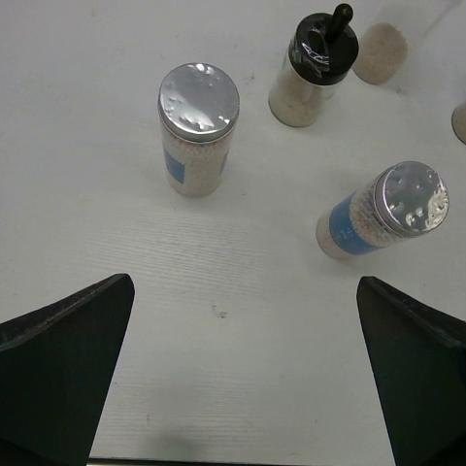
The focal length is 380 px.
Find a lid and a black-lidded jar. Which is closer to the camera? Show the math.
Lid: at (199, 96), depth ≈ 26.1 cm
Black-lidded jar: at (322, 52), depth ≈ 33.3 cm
Depths: 26.1 < 33.3
Closer: lid
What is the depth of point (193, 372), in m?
0.365
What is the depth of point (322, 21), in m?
0.337
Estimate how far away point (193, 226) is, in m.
0.392
